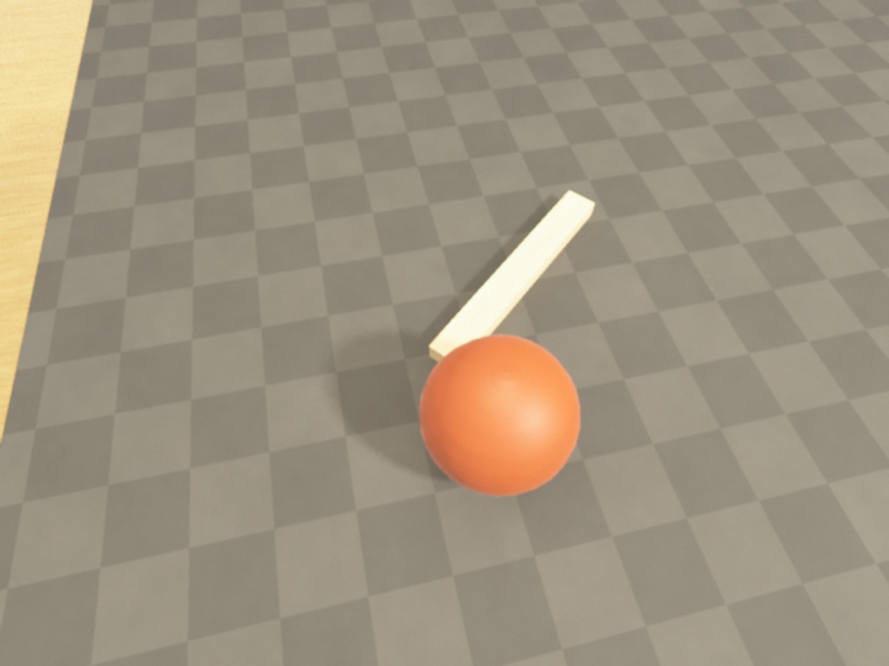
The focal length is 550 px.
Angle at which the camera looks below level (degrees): 57 degrees
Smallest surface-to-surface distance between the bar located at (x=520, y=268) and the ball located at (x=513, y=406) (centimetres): 1.5 cm
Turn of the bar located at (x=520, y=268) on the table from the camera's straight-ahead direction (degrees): 35 degrees
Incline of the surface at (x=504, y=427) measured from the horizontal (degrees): 35 degrees
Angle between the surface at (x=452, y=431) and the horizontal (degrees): 51 degrees
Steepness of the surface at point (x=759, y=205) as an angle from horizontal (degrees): 0 degrees
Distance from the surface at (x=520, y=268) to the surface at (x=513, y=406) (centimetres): 13.6 cm
